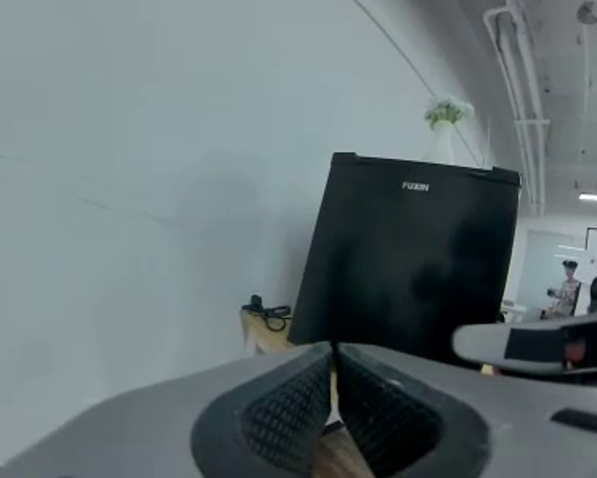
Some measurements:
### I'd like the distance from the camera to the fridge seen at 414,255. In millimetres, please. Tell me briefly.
It's roughly 434 mm from the lens.

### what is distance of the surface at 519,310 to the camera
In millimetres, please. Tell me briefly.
Around 2581 mm.

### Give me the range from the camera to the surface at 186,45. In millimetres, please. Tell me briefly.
That's 541 mm.

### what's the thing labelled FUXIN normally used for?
It looks like a mini fridge, so it's for keeping food and drinks cold.

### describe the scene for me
A black, boxy appliance stands on a wooden surface next to a plain pale wall, with a white vase of flowers on or behind its top and a black cable beside it. The gripper's dark textured fingers fill the bottom of the view. On the right, the room opens up with pipes overhead and a person in the background.

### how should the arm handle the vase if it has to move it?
Grip the vase body gently, keep it upright, and avoid squeezing the flowers.

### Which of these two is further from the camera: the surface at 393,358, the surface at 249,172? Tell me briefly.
The surface at 249,172 sits farther back.

